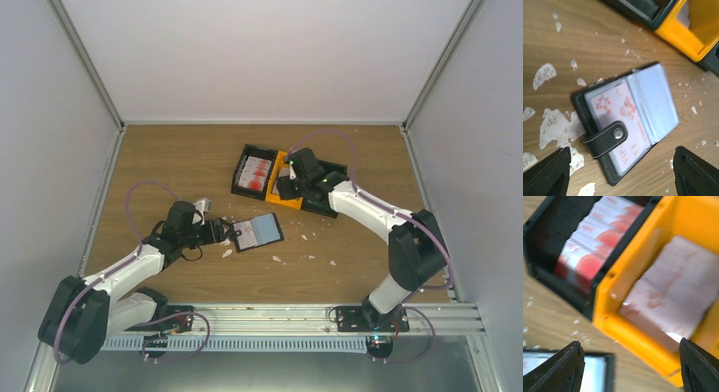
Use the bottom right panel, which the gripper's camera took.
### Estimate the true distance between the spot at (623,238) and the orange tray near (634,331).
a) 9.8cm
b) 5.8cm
a) 9.8cm

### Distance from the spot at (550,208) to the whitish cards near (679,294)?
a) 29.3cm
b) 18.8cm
b) 18.8cm

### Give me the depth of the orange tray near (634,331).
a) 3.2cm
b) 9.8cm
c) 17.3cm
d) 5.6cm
c) 17.3cm

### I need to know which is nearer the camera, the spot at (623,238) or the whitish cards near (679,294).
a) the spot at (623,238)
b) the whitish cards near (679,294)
a) the spot at (623,238)

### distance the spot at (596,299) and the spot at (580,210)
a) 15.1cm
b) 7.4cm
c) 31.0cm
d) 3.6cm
a) 15.1cm

